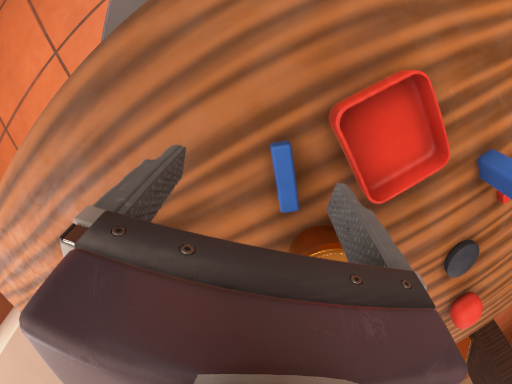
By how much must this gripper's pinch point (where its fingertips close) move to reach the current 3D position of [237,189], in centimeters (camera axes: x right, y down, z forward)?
(-2.0, 0.7, 6.5)

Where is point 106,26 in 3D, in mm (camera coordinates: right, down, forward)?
(-484, -535, 623)

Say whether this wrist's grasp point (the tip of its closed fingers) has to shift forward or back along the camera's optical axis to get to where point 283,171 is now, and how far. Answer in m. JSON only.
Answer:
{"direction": "forward", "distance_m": 0.040}

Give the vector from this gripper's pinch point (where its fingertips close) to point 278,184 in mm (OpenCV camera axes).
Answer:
(17, 2, 45)

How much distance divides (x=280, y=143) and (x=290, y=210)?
6.4cm

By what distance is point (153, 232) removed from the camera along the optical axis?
70 mm

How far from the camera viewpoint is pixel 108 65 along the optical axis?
0.198m

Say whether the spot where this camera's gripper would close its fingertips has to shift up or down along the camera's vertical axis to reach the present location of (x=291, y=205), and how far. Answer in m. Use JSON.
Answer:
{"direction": "down", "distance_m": 0.022}

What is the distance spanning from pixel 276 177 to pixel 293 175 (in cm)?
1.5

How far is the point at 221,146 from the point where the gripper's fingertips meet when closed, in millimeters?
66

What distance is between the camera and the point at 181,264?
6.2 centimetres

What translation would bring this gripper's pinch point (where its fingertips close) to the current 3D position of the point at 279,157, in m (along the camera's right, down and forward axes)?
(0.017, -0.020, 0.034)

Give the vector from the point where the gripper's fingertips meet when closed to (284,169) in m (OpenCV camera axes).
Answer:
(0.022, -0.010, 0.039)

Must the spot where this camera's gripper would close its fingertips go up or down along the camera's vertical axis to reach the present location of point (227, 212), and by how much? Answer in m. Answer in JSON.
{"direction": "down", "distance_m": 0.030}

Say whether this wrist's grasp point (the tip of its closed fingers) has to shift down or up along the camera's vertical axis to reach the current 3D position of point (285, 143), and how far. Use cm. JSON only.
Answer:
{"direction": "up", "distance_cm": 3.2}

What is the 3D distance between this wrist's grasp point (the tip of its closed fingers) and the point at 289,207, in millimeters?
66

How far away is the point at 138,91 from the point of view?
21.0 centimetres

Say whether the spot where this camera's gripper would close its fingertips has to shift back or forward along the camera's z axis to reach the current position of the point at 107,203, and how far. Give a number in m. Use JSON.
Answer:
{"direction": "back", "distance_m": 0.093}

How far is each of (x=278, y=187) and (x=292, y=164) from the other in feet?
0.081

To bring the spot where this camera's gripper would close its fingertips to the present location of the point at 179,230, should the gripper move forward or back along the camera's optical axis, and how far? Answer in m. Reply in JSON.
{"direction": "back", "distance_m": 0.111}
